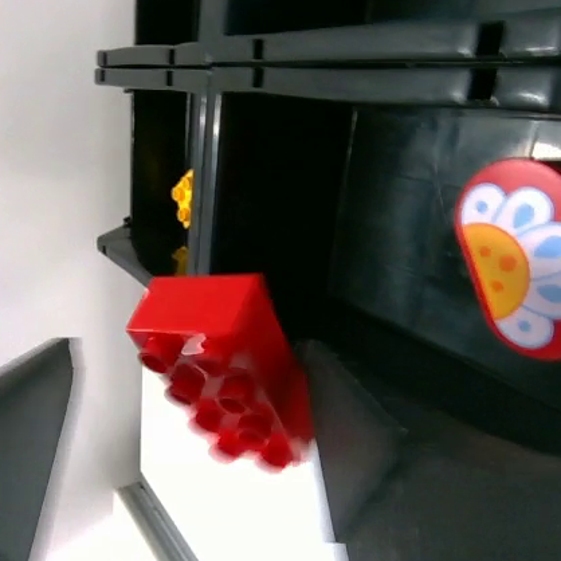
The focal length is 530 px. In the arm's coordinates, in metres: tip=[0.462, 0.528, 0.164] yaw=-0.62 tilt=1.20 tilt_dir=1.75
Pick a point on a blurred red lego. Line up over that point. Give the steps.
Blurred red lego: pixel (216, 356)
Spot straight below the gripper: (480, 309)
Gap right in the picture: about 0.023 m (measured parallel to the ground, though from here the point appears left of the landing spot)
Gap up in the picture: about 0.005 m (measured parallel to the ground, though from here the point appears below the landing spot)
Picture right, in the arm's axes = (cos(yaw), sin(yaw)) = (cos(-0.62), sin(-0.62)) = (0.814, -0.581)
Picture up, in the arm's axes = (-sin(yaw), cos(yaw)) = (0.581, 0.814)
Move = gap right * picture right + gap up * picture up = 0.023 * (0.814, -0.581) + 0.005 * (0.581, 0.814) = (0.022, -0.009) m
New position = tip + move = (0.462, 0.528) + (0.022, -0.009) = (0.484, 0.519) m
Length of the move = sqrt(0.022^2 + (-0.009)^2) = 0.024 m
Already lined up (within 0.02 m)? 0.024 >= 0.02, so no
